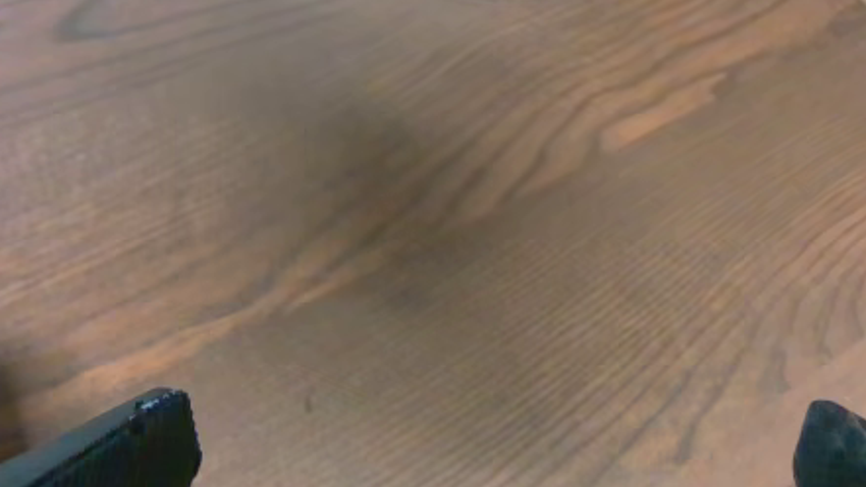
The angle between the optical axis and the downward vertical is 24 deg.
